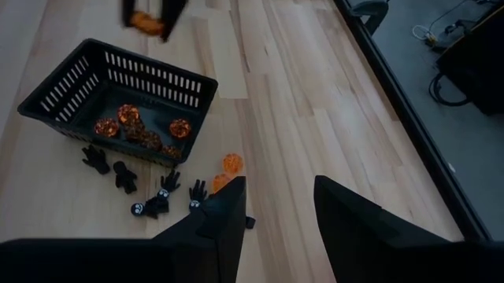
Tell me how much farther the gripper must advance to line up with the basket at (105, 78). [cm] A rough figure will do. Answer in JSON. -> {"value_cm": 22}
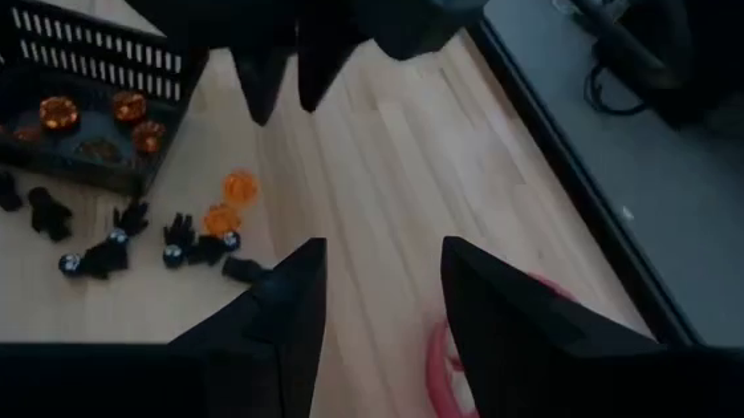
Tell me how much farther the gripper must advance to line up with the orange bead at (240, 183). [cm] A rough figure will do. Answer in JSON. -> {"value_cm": 19}
